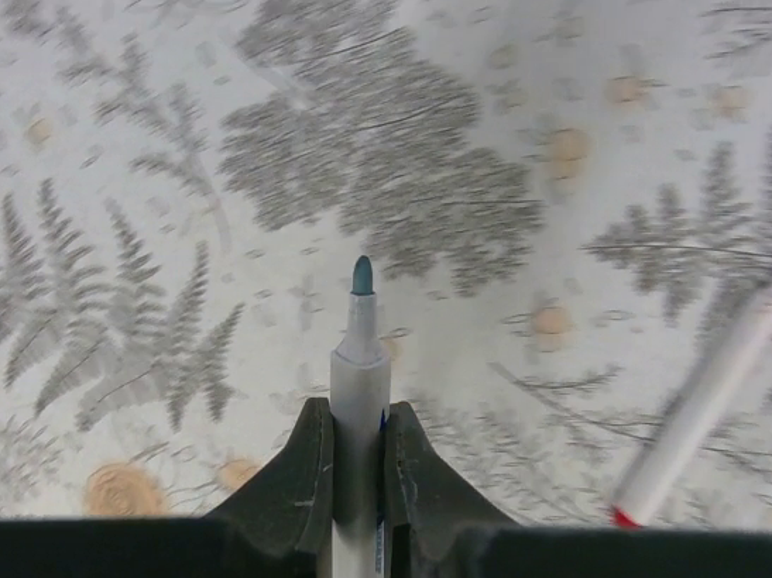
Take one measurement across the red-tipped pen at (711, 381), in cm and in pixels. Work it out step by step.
Real span ≈ 1.6 cm
Edges: (693, 369), (734, 396)
Apparent span = √((734 - 693)² + (396 - 369)²) = 49 px
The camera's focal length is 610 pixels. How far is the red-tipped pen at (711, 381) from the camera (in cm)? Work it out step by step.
Distance = focal length · real span / apparent span = 610 · 1.6 / 49 = 19.9 cm
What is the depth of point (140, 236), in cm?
24.1
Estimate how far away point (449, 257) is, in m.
0.22
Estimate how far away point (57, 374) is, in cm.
25.8
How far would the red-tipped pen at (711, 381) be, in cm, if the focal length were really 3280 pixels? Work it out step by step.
Distance = focal length · real span / apparent span = 3280 · 1.6 / 49 = 107.1 cm
